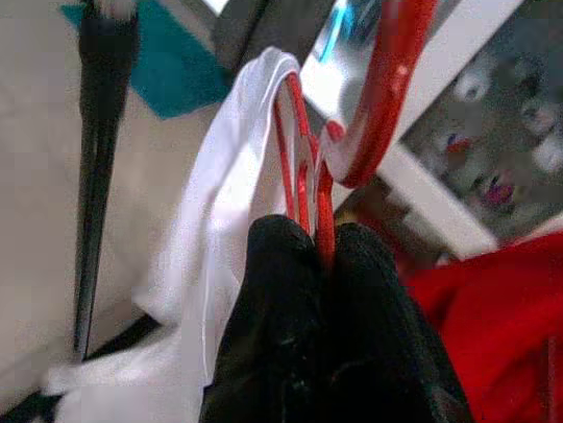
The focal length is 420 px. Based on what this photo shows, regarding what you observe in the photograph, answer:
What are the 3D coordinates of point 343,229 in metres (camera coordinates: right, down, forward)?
(0.013, 0.004, 0.087)

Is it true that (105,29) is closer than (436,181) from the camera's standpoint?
Yes

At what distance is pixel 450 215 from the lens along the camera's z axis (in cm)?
74.3

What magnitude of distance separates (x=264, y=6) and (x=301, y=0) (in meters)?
0.10

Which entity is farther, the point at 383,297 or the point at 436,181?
the point at 436,181

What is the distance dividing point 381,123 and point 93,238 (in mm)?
374

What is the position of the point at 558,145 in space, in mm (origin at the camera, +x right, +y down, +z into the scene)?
(404, -96, 608)

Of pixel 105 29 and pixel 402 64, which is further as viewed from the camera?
pixel 105 29

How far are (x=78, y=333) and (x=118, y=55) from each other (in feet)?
1.63

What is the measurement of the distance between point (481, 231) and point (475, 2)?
37.3 cm

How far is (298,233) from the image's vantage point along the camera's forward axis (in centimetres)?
8.2

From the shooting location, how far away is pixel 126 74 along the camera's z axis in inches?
9.75

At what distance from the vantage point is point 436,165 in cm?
71.4

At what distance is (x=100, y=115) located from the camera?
0.27 m

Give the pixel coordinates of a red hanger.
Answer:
[392,67]

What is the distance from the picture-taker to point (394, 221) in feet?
2.82

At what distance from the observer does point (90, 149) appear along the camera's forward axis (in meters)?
0.29

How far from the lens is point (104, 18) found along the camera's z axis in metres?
0.21
